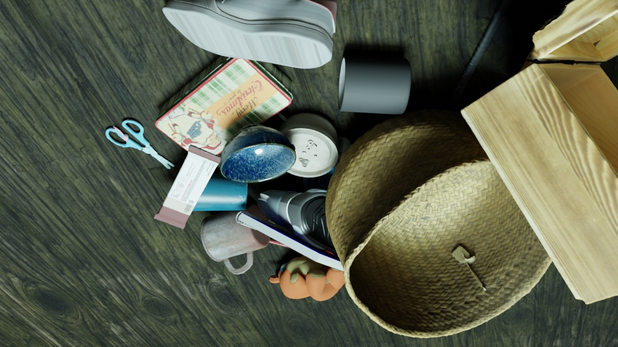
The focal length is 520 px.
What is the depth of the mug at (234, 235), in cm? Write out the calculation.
Edge pixels: (200, 235), (266, 218)
Real size: about 12.9 cm
Apparent size = sqrt((266 - 200)^2 + (235 - 218)^2) = 68 px
Distance = focal length * real size / apparent size = 520 * 12.9 / 68 = 98.6 cm
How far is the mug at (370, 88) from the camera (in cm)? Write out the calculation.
Edge pixels: (338, 86), (411, 86)
Real size: about 10.4 cm
Apparent size = 411 - 338 = 73 px
Distance = focal length * real size / apparent size = 520 * 10.4 / 73 = 74.1 cm
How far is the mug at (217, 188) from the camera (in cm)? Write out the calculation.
Edge pixels: (194, 205), (246, 205)
Real size: about 9.2 cm
Apparent size = 246 - 194 = 52 px
Distance = focal length * real size / apparent size = 520 * 9.2 / 52 = 92.0 cm
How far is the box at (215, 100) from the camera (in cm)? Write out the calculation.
Edge pixels: (172, 139), (274, 66)
Real size: about 19.3 cm
Apparent size = sqrt((274 - 172)^2 + (139 - 66)^2) = 125 px
Distance = focal length * real size / apparent size = 520 * 19.3 / 125 = 80.3 cm
